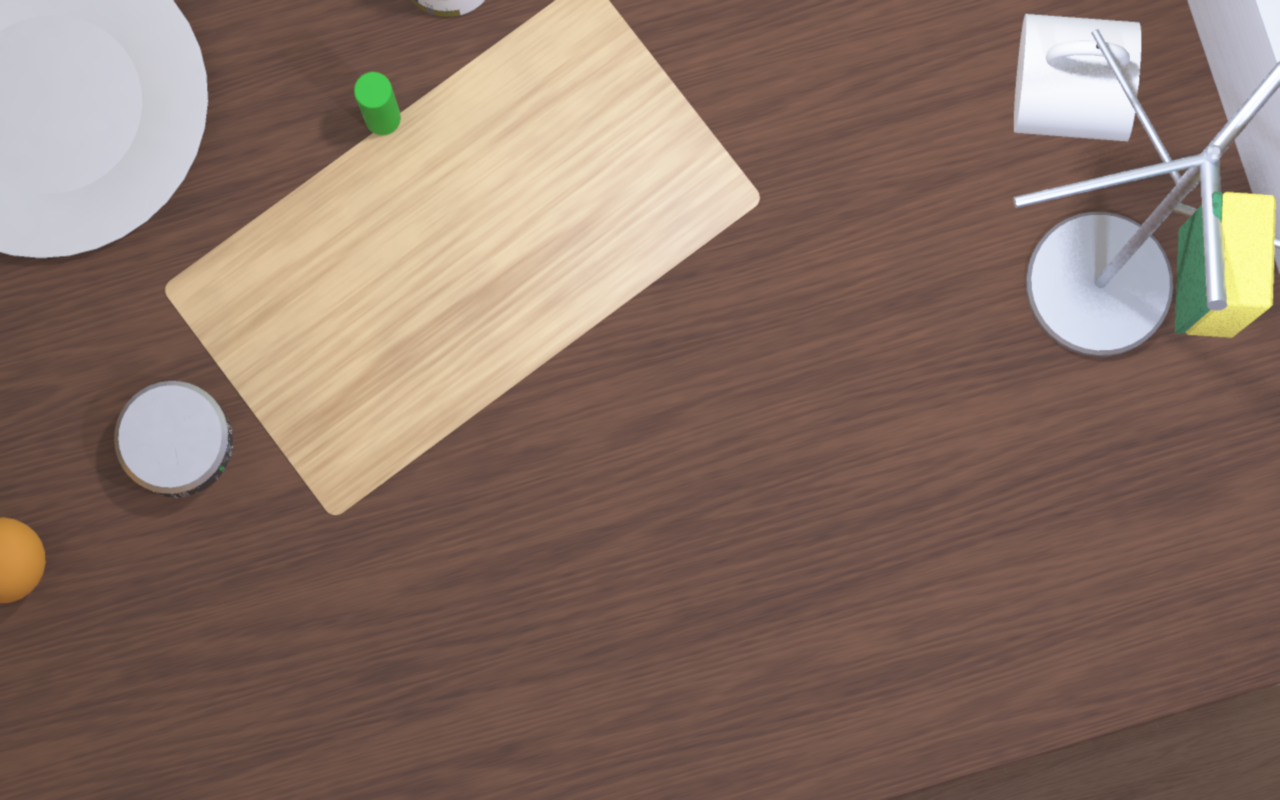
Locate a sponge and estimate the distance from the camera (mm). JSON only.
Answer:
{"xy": [1240, 265], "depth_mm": 1642}

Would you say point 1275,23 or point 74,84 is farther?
point 74,84

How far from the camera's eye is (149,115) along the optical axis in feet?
6.87

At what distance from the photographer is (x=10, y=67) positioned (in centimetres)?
210.1

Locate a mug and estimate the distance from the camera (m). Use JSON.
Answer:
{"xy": [1075, 78], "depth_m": 1.791}

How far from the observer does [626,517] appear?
205.3 cm

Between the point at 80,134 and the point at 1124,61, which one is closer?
the point at 1124,61

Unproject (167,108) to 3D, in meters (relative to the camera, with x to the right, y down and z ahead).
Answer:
(-0.364, -0.225, 2.090)

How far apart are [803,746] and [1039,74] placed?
54.8cm

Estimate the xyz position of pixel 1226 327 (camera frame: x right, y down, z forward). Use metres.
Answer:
(0.370, -0.046, 1.710)

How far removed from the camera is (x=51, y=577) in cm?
204.5

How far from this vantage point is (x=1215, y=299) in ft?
5.30

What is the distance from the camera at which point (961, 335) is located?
2.08m

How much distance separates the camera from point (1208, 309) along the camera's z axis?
1.66m

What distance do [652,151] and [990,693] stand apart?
0.49 meters

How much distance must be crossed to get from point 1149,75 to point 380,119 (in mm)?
596

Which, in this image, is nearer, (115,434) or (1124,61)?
(1124,61)

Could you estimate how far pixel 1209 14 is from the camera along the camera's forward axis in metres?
2.07

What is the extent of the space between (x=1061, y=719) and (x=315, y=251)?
26.31 inches
